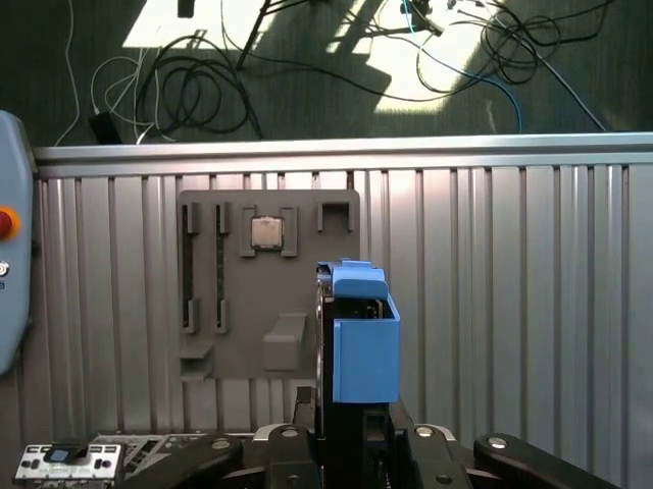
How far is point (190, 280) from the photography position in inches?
17.94

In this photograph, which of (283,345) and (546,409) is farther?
(546,409)

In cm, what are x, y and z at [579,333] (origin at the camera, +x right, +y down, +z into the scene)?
(29.6, 9.8, 46.8)

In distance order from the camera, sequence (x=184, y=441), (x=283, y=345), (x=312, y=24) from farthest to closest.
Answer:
(x=312, y=24) → (x=184, y=441) → (x=283, y=345)

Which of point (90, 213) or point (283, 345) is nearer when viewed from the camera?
point (283, 345)

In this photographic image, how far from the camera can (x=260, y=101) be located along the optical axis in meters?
1.30

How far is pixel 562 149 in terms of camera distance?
1.510 ft

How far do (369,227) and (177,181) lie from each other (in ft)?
0.76

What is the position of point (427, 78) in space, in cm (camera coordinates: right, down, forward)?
(32.3, -55.0, 128.9)

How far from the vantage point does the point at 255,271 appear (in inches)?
18.20

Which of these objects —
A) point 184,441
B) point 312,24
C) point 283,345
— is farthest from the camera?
point 312,24

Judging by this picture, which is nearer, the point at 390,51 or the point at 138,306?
the point at 138,306

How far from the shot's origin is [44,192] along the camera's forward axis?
0.47m

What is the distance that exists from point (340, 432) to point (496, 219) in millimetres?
407

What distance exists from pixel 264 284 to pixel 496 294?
0.27 meters

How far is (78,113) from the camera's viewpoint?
4.323ft

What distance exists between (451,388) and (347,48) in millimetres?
1157

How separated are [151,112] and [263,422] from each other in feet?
3.85

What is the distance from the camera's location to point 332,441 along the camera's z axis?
11.8 centimetres

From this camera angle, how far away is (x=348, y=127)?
1.30 meters

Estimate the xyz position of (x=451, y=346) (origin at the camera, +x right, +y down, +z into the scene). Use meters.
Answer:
(0.146, 0.113, 0.470)

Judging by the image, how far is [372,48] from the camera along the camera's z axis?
1.29 meters

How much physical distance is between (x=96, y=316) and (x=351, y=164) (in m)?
0.35
